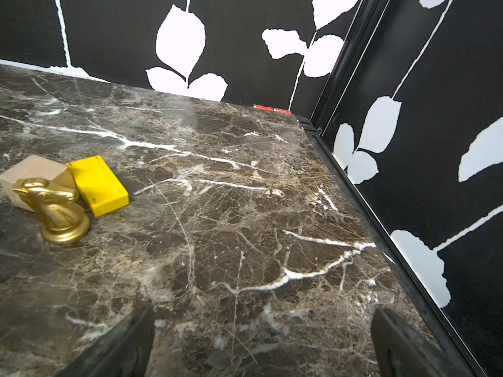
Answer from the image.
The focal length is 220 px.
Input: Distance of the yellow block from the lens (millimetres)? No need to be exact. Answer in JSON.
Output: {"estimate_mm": 200}
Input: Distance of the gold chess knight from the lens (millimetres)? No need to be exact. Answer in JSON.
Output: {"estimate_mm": 157}
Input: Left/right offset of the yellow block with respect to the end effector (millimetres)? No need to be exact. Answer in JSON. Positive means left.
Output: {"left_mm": 145}
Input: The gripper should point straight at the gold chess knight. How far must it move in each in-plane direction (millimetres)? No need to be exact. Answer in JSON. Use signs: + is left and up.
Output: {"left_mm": 143, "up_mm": 6}
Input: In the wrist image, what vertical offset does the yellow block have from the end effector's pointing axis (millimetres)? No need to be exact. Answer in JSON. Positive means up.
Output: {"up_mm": 2}
